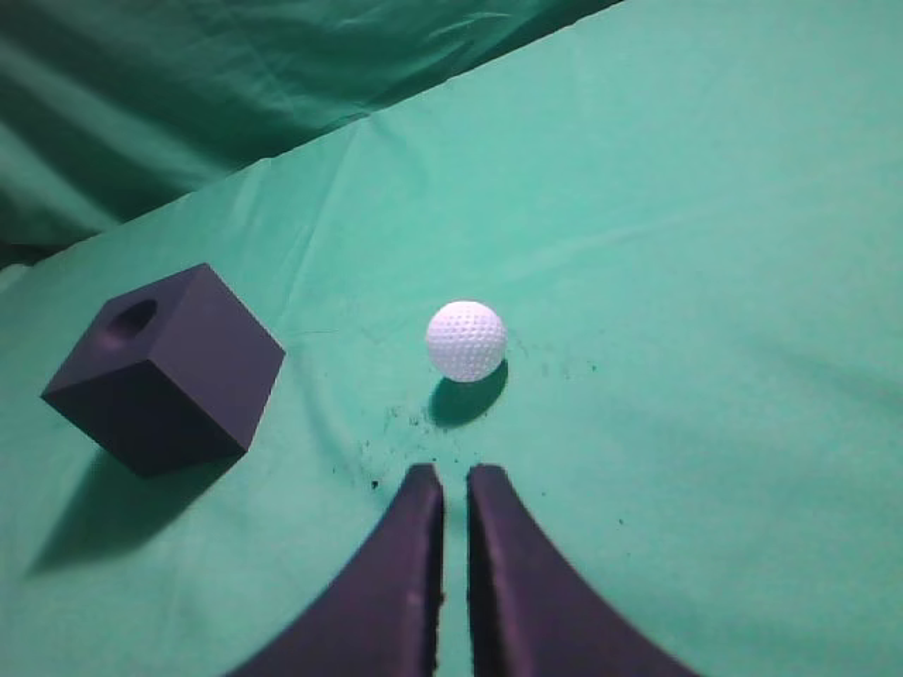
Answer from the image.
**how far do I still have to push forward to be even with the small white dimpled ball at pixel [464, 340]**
17.0 centimetres

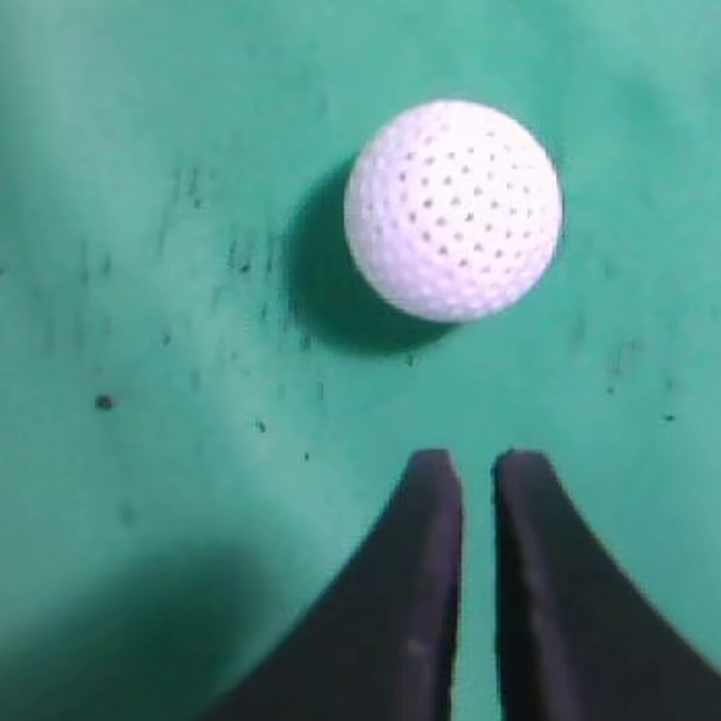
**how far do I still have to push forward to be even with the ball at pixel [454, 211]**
6.1 centimetres

